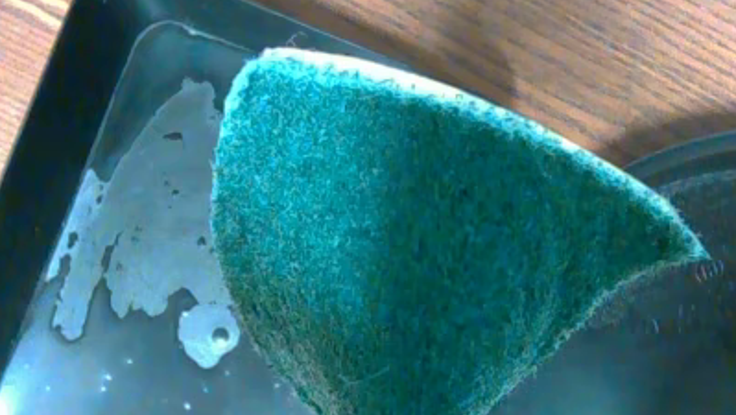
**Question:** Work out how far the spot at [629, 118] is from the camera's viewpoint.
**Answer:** ~0.284 m

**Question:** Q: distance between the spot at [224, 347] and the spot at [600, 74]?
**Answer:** ~0.217 m

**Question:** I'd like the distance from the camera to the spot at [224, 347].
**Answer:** ~0.270 m

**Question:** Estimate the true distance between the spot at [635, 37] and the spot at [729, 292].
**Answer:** ~0.129 m

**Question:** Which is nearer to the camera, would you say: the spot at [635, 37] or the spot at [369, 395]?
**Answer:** The spot at [369, 395]

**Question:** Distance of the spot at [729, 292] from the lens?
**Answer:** ~0.272 m

